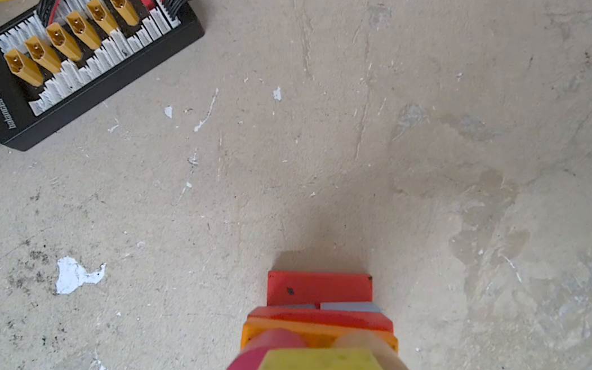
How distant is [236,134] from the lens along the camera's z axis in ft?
0.814

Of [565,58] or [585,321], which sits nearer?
[585,321]

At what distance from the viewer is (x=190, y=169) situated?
0.807ft

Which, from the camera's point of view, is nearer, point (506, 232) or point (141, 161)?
point (506, 232)

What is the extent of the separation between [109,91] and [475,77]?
0.239 metres

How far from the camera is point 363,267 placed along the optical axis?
0.230m

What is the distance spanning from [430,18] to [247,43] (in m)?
0.124

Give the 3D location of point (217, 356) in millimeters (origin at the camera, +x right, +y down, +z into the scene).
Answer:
(-46, 95, 227)

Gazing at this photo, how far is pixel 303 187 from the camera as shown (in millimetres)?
240

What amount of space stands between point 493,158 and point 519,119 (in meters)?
0.030

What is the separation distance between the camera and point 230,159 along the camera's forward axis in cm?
24.6

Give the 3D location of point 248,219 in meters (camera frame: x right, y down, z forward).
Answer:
(-0.029, 0.020, 0.239)

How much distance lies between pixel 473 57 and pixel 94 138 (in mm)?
253

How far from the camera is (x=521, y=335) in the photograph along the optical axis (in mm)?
218

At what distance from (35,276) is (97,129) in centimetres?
9.2

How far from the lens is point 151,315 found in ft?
0.764

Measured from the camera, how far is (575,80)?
24.1cm

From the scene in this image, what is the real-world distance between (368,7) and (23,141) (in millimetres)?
236

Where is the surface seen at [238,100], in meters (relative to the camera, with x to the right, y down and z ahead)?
(-0.037, -0.052, 0.252)

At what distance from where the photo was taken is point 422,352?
0.220 metres
